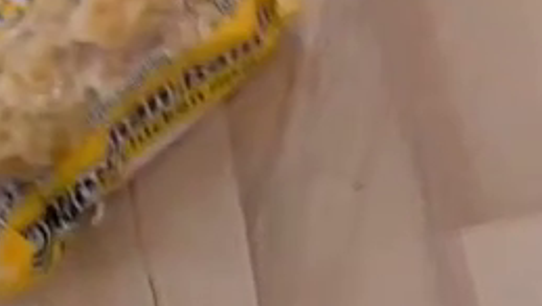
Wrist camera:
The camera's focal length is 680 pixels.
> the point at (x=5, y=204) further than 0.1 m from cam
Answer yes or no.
Yes
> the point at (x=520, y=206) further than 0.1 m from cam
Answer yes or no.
Yes
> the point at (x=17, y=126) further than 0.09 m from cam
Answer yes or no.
Yes
